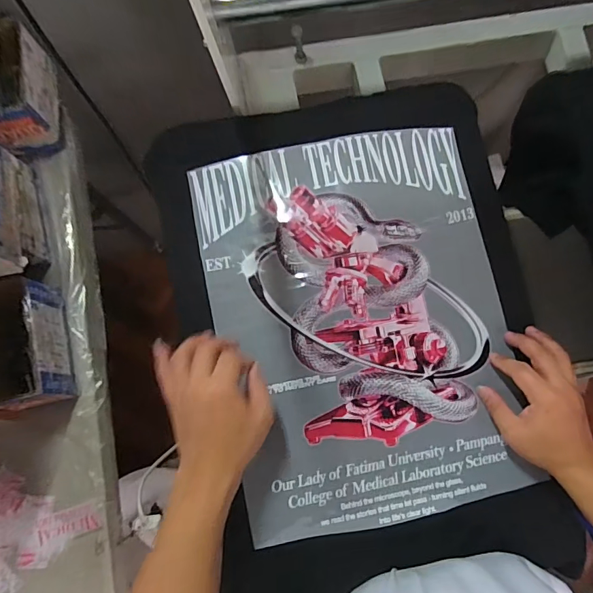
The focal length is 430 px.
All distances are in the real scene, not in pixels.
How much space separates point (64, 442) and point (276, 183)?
0.458 metres

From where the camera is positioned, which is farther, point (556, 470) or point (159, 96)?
point (159, 96)

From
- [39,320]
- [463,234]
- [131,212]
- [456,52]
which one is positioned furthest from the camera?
[131,212]

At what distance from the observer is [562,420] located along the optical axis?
37.8 cm

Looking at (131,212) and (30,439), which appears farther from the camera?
(131,212)

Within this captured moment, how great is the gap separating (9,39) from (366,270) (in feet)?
2.097

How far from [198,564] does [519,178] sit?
67.1cm

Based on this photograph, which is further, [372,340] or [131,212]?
[131,212]

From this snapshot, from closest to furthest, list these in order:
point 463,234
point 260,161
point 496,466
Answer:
point 496,466, point 463,234, point 260,161

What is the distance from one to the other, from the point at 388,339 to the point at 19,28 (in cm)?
71.1

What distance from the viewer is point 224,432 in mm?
401

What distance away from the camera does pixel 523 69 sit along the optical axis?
0.860 metres

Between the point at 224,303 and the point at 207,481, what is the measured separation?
204mm

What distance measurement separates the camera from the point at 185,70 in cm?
88.0

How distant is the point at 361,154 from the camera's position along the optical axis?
550 millimetres

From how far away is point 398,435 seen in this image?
454mm

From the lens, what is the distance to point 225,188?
561mm

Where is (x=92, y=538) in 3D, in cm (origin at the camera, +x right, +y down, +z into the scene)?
(-26.5, 32.7, 60.2)

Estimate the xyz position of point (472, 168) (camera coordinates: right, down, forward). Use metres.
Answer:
(0.222, -0.157, 0.529)

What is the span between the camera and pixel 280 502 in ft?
1.493

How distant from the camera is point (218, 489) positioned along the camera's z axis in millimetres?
392

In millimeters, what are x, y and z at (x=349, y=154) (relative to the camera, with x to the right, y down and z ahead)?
(72, -171, 551)

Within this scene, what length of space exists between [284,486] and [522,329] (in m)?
0.322
